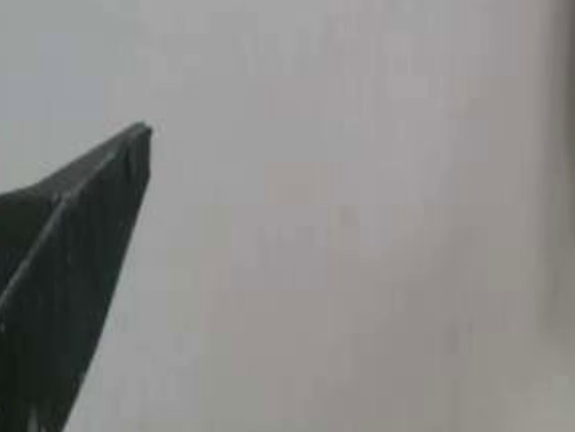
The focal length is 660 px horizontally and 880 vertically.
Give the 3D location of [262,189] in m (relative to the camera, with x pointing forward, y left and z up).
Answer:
(0.436, 0.015, 0.014)

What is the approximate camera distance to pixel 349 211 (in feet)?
1.408

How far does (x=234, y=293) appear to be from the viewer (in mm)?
457

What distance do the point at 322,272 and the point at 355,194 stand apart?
0.153 feet

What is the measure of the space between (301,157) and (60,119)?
16.4cm

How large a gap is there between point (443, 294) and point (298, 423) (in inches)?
4.90

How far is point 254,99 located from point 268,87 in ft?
0.035

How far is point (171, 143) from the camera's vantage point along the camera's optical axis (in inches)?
17.33

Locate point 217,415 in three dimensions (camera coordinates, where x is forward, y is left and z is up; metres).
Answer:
(0.482, 0.048, -0.105)

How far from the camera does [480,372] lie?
0.441 metres

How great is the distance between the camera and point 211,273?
1.499ft

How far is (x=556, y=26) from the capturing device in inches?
14.89

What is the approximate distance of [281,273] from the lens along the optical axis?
1.469ft

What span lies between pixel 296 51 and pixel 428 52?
0.275 feet

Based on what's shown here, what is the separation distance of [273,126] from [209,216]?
6.5cm

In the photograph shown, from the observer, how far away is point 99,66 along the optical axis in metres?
0.437

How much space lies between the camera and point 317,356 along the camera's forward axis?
458 millimetres

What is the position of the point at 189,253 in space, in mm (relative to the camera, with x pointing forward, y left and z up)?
(457, 65, -18)
